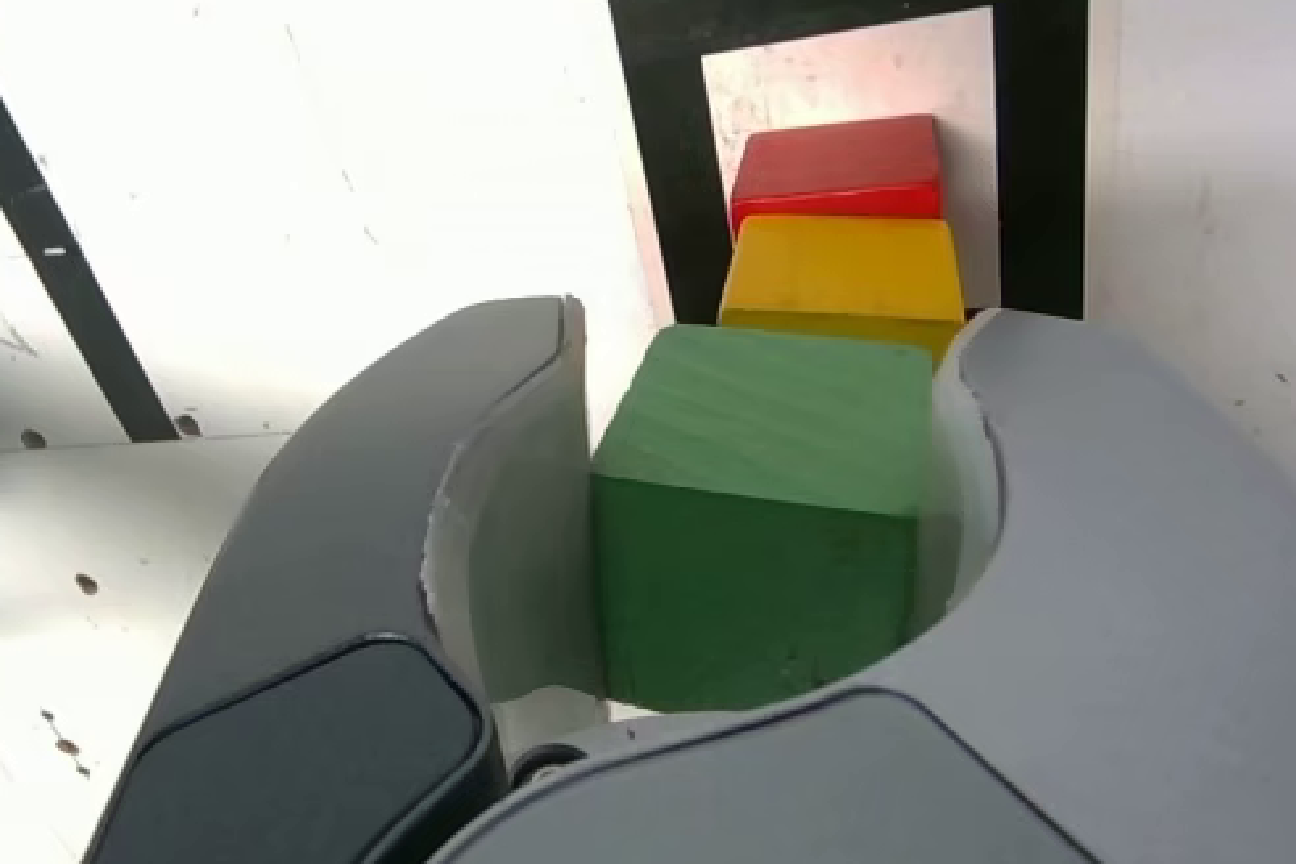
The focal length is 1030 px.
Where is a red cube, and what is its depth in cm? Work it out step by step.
Position in the image: (873, 167)
Endpoints: (736, 179), (939, 166)
Size in pixels = √((939 − 736)² + (179 − 166)²) = 203 px
Actual size ≈ 4.0 cm
Distance from the camera = focal length × actual size ÷ size in pixels = 1030 × 4.0 ÷ 203 = 20.3 cm
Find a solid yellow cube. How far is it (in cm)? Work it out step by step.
Position in the image: (844, 277)
Endpoints: (736, 256), (959, 295)
Size in pixels = √((959 − 736)² + (295 − 256)²) = 226 px
Actual size ≈ 4.0 cm
Distance from the camera = focal length × actual size ÷ size in pixels = 1030 × 4.0 ÷ 226 = 18.2 cm
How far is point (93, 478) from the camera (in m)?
0.35
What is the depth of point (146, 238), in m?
0.29
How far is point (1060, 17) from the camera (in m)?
0.21
